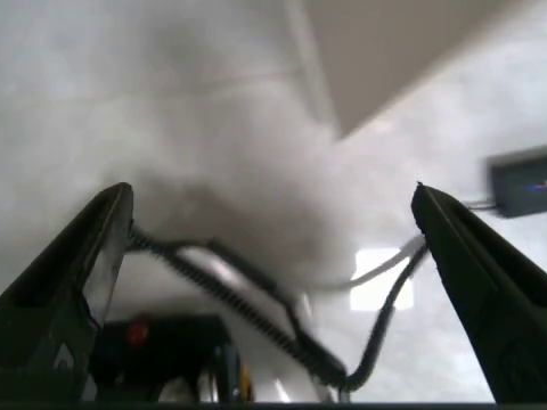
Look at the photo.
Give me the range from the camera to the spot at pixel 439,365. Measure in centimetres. 76.5 centimetres.
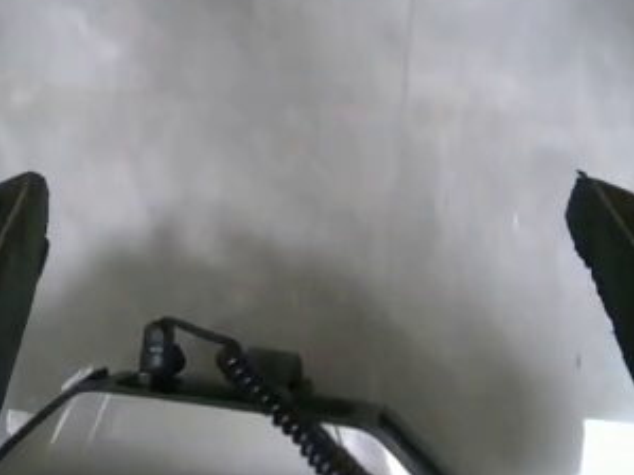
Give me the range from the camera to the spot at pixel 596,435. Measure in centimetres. 70.2 centimetres.
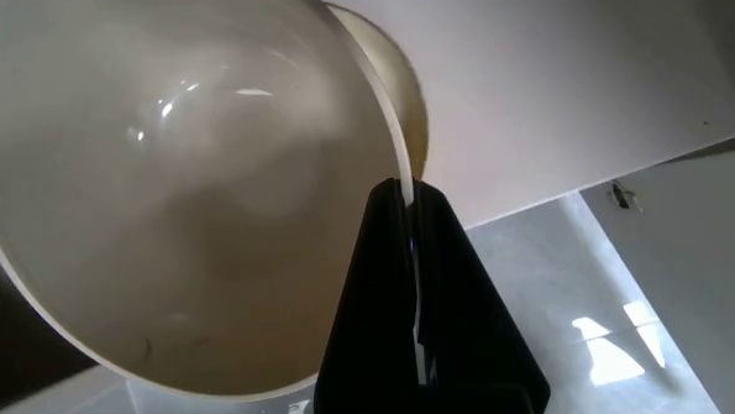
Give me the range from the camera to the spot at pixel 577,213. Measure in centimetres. 57.7 centimetres.
